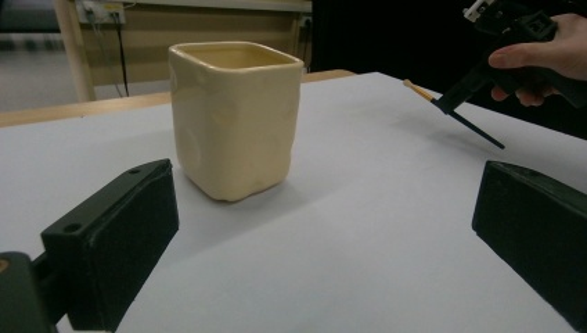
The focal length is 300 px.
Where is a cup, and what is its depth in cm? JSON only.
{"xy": [236, 78], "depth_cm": 19.0}
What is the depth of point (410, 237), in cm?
24.3
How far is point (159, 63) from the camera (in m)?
1.521
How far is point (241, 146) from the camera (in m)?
0.220
